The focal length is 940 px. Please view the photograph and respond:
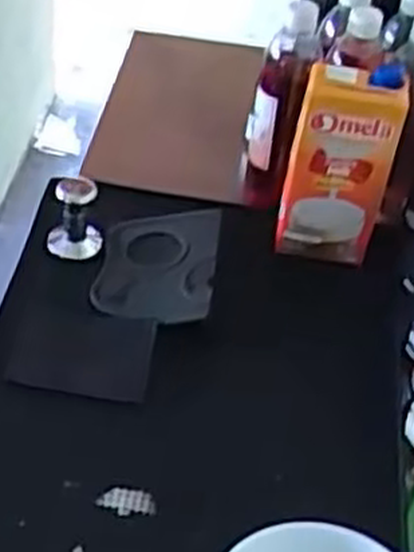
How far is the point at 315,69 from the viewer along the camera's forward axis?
954 mm

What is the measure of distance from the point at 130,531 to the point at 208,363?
7.21 inches

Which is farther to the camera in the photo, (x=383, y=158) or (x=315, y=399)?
(x=383, y=158)

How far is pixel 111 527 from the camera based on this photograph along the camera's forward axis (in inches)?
30.02

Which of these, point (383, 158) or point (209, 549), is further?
point (383, 158)

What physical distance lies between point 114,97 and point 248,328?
70.9 centimetres

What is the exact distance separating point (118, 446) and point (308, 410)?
0.175 m

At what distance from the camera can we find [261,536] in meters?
0.700

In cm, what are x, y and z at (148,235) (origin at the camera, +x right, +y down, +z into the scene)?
(-6.5, -4.4, 103.1)

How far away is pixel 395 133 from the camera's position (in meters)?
0.928

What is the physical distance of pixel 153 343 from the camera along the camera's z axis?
895mm

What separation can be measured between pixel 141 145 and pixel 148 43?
0.219 meters

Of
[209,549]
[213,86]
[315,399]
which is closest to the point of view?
[209,549]

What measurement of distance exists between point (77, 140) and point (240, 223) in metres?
1.749

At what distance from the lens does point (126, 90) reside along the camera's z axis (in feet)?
4.923

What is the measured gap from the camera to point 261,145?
1.069m

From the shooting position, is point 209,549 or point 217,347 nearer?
point 209,549

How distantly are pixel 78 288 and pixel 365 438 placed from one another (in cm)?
33.3

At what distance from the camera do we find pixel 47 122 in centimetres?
267.9

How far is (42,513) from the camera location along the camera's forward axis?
0.758 metres

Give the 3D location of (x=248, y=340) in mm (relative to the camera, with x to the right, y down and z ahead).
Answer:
(39, 62, 896)

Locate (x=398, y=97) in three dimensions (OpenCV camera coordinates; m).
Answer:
(0.178, -0.166, 0.919)

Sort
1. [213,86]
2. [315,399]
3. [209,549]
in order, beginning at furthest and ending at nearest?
1. [213,86]
2. [315,399]
3. [209,549]
